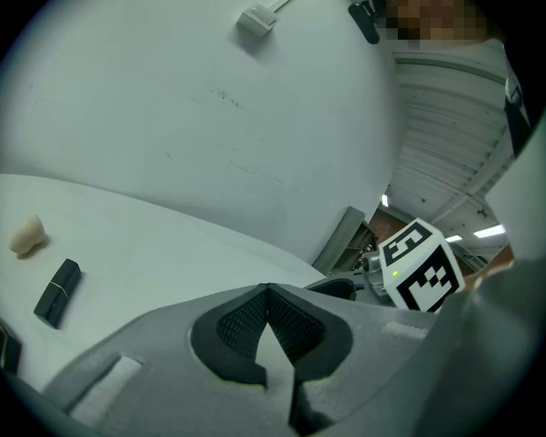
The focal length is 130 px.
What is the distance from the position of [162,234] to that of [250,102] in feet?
1.28

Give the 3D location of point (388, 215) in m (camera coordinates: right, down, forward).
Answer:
(5.089, -0.120, 4.823)

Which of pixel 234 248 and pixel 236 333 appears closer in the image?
pixel 236 333

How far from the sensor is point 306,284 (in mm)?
297

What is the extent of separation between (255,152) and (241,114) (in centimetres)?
11.6

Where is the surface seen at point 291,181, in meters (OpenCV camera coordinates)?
(0.073, -0.146, 0.510)

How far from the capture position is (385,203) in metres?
4.26

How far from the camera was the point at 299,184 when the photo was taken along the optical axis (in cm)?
54.4

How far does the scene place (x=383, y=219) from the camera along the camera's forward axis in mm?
4948

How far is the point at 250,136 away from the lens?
0.35 meters

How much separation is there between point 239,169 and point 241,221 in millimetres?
177

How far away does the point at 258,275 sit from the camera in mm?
253

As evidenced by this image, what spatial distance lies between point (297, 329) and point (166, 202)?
394 mm

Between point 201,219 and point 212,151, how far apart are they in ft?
0.65

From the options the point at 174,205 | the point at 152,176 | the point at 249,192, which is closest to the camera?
the point at 152,176

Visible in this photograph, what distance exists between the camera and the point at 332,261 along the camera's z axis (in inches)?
37.17

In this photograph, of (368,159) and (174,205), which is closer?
(174,205)

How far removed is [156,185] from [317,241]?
0.89 meters

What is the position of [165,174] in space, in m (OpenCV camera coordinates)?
(-0.268, -0.111, 0.268)

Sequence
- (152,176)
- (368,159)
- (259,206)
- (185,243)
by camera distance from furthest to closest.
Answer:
(368,159) > (259,206) > (152,176) > (185,243)

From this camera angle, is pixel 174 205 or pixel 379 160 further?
pixel 379 160

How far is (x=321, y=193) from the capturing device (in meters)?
0.66

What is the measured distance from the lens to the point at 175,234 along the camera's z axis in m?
0.23
